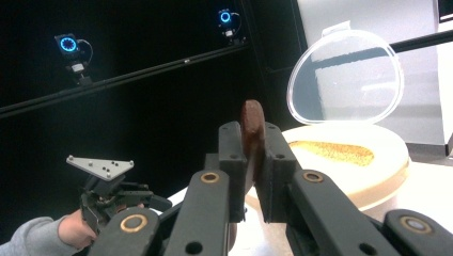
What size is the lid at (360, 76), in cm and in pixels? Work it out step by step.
True size ~ 15.9 cm
Edge pixels: (291, 76), (403, 76)
Size in pixels = 403 - 291 = 112 px
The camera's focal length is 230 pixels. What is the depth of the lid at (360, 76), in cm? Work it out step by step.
Distance from the camera = focal length * true size / size in pixels = 230 * 15.9 / 112 = 32.7 cm
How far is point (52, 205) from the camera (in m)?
0.991
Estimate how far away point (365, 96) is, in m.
0.292
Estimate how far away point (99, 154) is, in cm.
109.3
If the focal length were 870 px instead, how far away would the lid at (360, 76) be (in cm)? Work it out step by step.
Distance from the camera = focal length * true size / size in pixels = 870 * 15.9 / 112 = 123.5 cm
